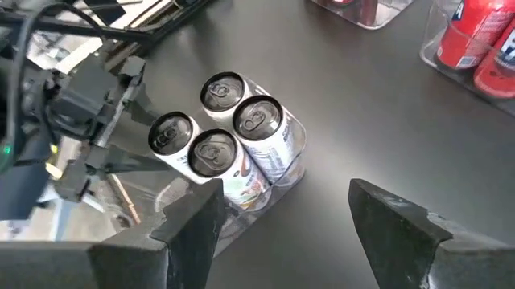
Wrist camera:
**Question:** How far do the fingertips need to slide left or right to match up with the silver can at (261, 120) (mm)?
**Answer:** 11 mm to the left

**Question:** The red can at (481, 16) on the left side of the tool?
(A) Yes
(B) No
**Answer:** (B) No

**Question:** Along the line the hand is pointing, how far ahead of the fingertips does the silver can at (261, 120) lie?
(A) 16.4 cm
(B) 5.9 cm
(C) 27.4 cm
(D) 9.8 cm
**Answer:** (A) 16.4 cm

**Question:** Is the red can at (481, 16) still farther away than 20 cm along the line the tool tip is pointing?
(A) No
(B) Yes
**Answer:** (B) Yes

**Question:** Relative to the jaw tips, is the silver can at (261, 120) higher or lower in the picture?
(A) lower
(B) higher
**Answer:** (B) higher

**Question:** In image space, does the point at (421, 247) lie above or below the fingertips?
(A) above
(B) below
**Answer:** (B) below

